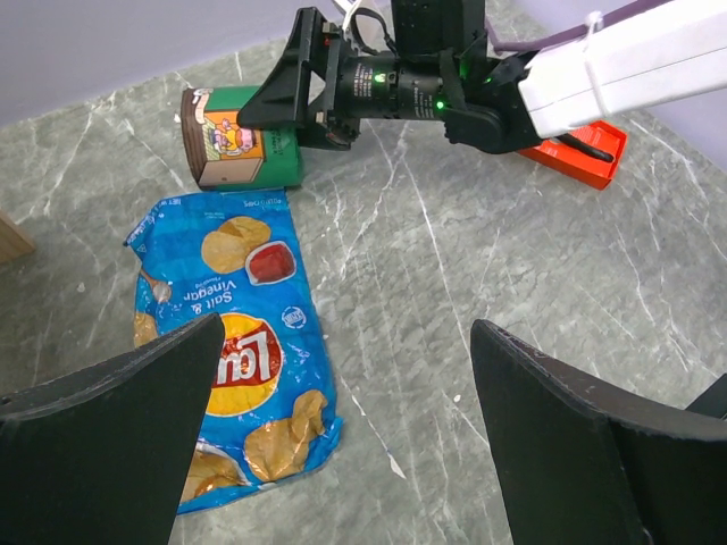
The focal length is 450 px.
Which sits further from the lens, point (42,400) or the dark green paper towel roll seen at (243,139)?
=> the dark green paper towel roll seen at (243,139)
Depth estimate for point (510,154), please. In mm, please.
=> 589 mm
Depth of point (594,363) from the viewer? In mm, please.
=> 457 mm
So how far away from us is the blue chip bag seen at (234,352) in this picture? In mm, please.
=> 411 mm
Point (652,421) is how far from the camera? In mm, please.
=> 67 mm
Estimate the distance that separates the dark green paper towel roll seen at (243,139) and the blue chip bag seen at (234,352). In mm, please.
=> 209 mm
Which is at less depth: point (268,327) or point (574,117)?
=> point (574,117)
